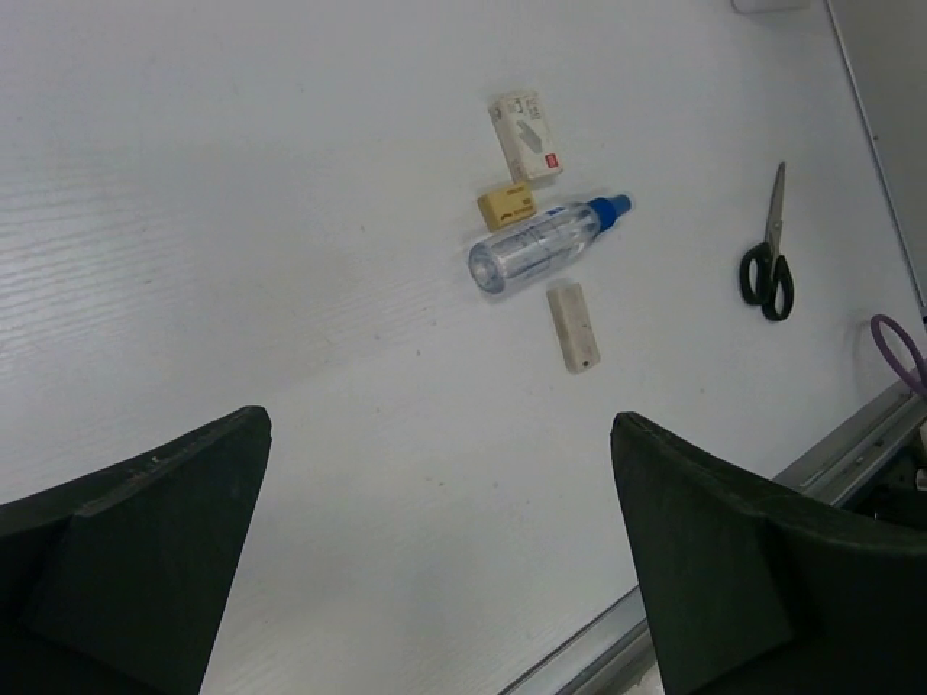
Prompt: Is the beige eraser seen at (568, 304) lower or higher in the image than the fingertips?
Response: higher

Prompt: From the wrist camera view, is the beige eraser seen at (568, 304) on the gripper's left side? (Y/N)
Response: N

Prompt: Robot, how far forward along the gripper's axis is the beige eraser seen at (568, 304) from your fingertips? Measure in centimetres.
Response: 17.1

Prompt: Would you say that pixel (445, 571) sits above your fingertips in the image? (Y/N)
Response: N

